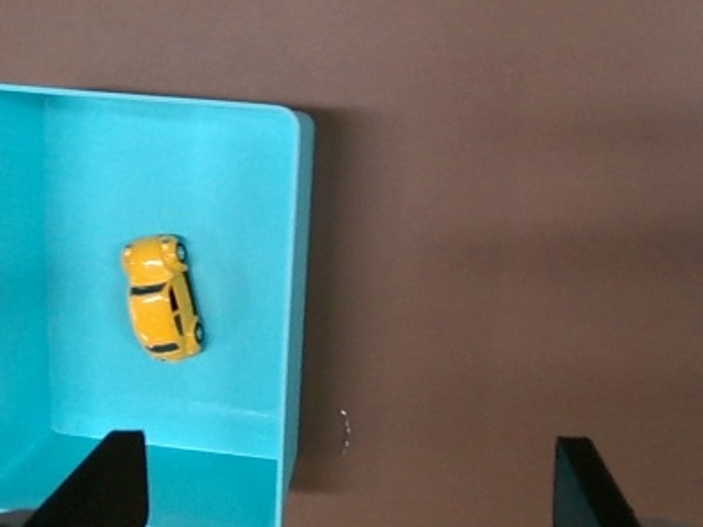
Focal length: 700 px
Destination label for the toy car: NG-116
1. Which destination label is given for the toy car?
NG-116
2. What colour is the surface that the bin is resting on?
Brown
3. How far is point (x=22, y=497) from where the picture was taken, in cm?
55.7 centimetres
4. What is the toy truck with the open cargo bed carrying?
There's no truck; the toy is a car with a closed roof.
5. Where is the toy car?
The toy car is inside the bin.
